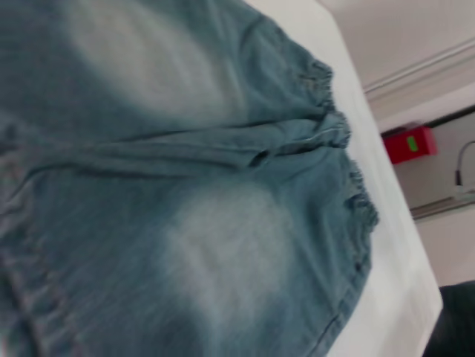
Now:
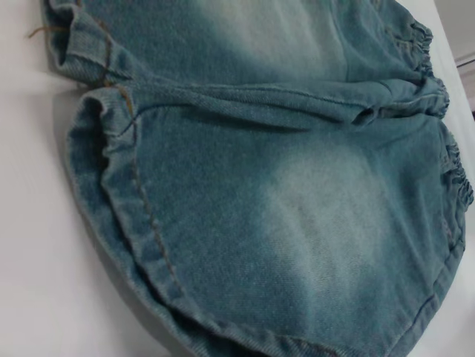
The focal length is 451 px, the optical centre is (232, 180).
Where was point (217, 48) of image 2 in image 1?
[115, 105]
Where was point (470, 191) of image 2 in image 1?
[375, 213]
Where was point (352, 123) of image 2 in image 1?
[248, 166]
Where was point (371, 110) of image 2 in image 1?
[266, 152]
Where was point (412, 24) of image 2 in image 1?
[313, 64]
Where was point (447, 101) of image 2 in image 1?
[349, 132]
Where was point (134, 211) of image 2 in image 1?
[26, 268]
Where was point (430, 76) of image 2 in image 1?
[331, 111]
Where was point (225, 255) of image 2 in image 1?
[124, 299]
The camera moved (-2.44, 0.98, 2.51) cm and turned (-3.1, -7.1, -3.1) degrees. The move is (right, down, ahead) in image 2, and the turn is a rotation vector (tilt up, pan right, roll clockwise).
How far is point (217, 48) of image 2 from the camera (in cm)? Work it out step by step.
In image 1: (115, 105)
Lens distortion: small
Without the rotation = (115, 105) rotated by (3.1, 7.1, 3.1) degrees = (177, 77)
Shift in x = 177 - 217 = -40 px
Pixels from centre = 177 - 232 = -55 px
Depth = (focal length * move right - pixels from centre * move ahead) / shift = (451 * (-2.44) - (-55) * 2.51) / (-40) = (-1100.44 - (-138.05)) / (-40) = -962.39 / (-40) = 24.1 cm
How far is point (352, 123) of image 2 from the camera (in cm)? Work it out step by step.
In image 1: (248, 166)
Lens distortion: small
Without the rotation = (248, 166) rotated by (3.1, 7.1, 3.1) degrees = (306, 144)
Shift in x = 306 - 352 = -46 px
Pixels from centre = 306 - 232 = 74 px
Depth = (focal length * move right - pixels from centre * move ahead) / shift = (451 * (-2.44) - 74 * 2.51) / (-46) = (-1100.44 - 185.74) / (-46) = -1286.18 / (-46) = 28.0 cm
